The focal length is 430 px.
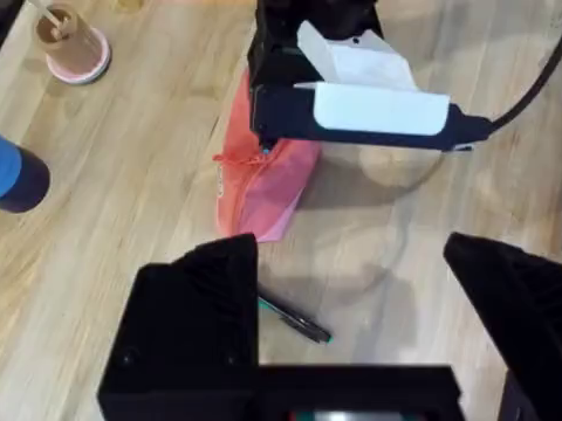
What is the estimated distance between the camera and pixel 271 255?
47.5cm

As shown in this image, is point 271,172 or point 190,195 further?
point 190,195

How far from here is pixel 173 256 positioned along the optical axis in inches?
18.80

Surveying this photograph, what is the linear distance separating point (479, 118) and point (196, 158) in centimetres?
32.6

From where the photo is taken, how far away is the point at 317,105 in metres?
0.227

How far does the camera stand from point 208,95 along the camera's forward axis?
525 mm

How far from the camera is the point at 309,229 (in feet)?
1.579

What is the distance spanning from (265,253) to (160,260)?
11.9 cm

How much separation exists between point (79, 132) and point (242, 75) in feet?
0.708

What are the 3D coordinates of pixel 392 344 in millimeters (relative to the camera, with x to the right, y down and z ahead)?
(116, 140, 451)

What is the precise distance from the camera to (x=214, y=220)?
1.597ft

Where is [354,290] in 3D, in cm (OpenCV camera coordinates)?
(7.8, 8.6, 46.4)

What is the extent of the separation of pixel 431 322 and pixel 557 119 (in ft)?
0.900

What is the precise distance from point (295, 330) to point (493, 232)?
239mm

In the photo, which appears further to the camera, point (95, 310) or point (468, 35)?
point (468, 35)

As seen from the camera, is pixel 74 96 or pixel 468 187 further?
pixel 74 96

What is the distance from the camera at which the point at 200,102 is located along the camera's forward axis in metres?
0.523

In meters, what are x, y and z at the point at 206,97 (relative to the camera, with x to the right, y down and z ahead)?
(-0.092, -0.140, 0.524)

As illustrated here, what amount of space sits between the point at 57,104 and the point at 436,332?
522mm

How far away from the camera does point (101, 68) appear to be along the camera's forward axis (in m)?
0.523

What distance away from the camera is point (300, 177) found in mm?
445

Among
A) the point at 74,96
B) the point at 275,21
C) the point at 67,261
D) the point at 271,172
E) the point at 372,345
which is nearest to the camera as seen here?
the point at 275,21

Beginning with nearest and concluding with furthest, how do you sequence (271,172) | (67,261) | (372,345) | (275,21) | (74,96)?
1. (275,21)
2. (271,172)
3. (372,345)
4. (67,261)
5. (74,96)
